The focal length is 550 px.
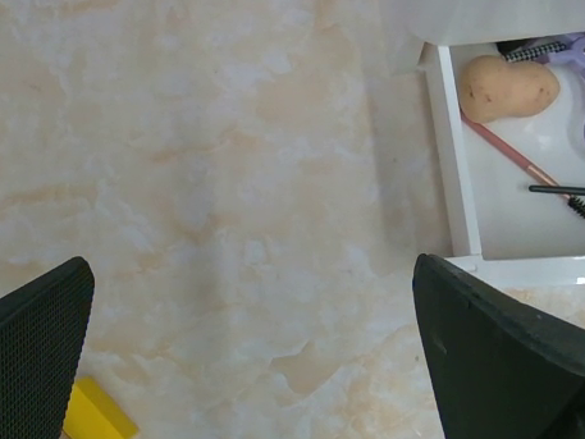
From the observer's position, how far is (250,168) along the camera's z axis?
1.213 ft

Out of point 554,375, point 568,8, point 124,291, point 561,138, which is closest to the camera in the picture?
point 554,375

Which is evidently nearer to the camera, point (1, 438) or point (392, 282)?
point (1, 438)

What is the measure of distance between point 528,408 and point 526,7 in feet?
0.70

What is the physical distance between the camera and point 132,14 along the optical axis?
1.282ft

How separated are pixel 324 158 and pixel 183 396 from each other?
179 millimetres

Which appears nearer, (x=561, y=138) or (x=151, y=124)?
(x=561, y=138)

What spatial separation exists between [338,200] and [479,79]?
0.362 feet

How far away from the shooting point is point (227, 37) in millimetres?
382

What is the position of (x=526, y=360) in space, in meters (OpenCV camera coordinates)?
(0.037, 0.022, 0.092)

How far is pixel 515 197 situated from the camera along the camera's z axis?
344 mm

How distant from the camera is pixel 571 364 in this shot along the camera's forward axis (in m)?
0.08

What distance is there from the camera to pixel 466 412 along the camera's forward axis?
4.57 inches

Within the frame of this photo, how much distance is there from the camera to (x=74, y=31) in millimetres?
393

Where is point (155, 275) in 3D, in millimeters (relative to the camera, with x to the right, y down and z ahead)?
(-92, 37, 366)

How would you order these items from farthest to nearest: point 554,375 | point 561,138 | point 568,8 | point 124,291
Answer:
1. point 124,291
2. point 561,138
3. point 568,8
4. point 554,375

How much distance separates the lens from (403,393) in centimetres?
34.5

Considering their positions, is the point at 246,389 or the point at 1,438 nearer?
the point at 1,438

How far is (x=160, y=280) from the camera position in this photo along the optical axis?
0.36 metres

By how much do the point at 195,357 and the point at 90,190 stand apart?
13.6 centimetres

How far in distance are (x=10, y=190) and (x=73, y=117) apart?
6.9cm

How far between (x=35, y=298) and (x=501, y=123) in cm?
31.0

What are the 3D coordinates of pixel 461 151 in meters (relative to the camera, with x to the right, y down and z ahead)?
(0.084, -0.035, 0.284)
